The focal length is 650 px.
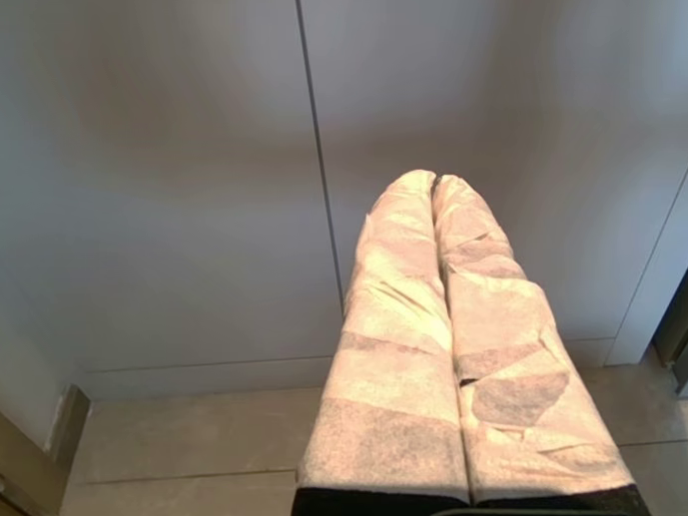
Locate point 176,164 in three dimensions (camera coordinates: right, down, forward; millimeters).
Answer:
(-192, -108, 755)

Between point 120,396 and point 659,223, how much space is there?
90.4 centimetres

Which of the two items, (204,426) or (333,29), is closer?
(333,29)

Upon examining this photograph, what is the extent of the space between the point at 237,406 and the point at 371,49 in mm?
735

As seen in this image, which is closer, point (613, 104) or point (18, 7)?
point (18, 7)

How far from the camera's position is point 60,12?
601mm

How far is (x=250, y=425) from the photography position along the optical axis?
1.157 meters

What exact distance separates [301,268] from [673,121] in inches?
19.93

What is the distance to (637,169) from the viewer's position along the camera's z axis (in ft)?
2.642

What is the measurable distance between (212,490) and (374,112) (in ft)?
2.309

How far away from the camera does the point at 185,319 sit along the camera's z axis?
99.5 cm

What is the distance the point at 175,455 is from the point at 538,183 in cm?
74.7

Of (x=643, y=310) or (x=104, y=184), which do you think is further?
(x=643, y=310)

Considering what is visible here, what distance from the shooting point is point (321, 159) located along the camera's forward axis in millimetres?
763

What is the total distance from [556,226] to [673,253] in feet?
0.682

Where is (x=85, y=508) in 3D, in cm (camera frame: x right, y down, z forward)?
(-41.4, 40.0, 108.9)

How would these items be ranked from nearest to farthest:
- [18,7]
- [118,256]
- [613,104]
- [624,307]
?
1. [18,7]
2. [613,104]
3. [118,256]
4. [624,307]

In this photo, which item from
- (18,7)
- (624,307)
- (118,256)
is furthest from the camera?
(624,307)

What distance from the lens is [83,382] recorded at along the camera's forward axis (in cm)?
110.8

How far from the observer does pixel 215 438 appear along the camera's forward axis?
1.145 meters

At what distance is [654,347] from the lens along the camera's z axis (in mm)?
1203

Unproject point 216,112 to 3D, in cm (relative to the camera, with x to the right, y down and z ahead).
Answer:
(-13.7, -15.6, 70.2)

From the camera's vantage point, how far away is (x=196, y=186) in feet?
2.569
